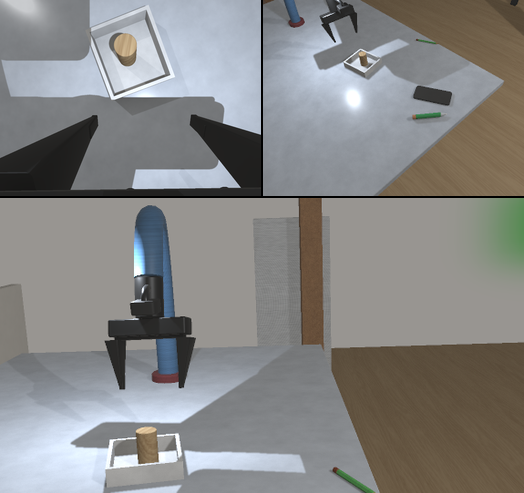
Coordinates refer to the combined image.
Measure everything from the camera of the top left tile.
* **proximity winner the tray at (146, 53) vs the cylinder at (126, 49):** the cylinder
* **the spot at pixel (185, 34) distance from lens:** 24.3 centimeters
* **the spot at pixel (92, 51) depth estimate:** 25.0 centimeters
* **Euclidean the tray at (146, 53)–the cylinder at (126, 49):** 7.5 centimeters
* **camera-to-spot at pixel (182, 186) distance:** 25.0 centimeters
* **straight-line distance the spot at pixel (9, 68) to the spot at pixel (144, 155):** 33.7 centimeters
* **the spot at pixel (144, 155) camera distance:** 25.1 centimeters
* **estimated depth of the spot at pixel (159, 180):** 25.2 centimeters
